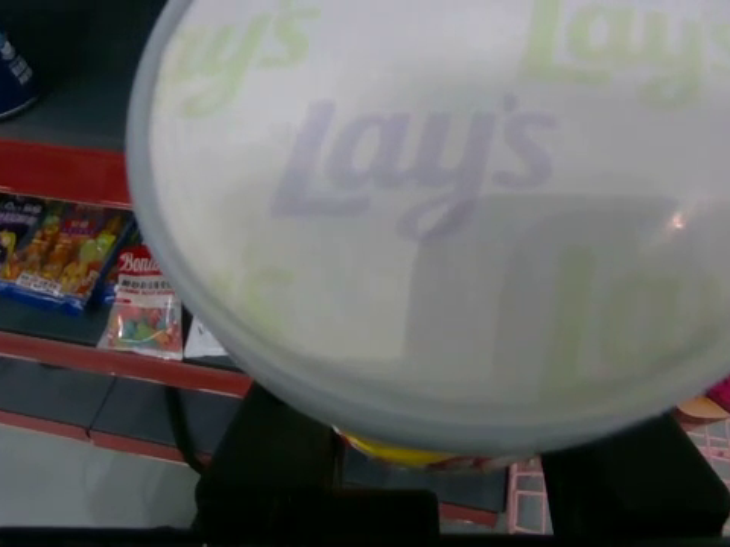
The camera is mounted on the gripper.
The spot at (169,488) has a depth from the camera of 109 cm.
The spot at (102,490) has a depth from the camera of 110 cm.
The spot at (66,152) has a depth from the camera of 35 cm.
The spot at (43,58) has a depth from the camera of 40 cm.
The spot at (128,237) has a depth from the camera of 81 cm.
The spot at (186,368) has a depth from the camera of 71 cm.
